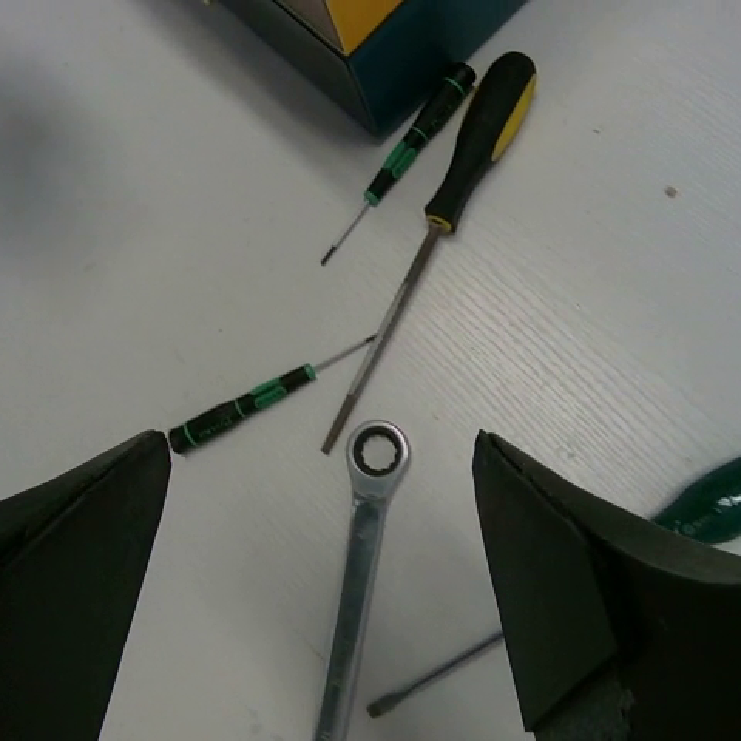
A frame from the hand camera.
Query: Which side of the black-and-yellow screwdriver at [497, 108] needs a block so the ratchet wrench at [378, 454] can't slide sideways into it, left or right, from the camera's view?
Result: left
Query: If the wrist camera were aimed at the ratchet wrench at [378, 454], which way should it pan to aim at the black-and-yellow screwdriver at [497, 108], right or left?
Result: right
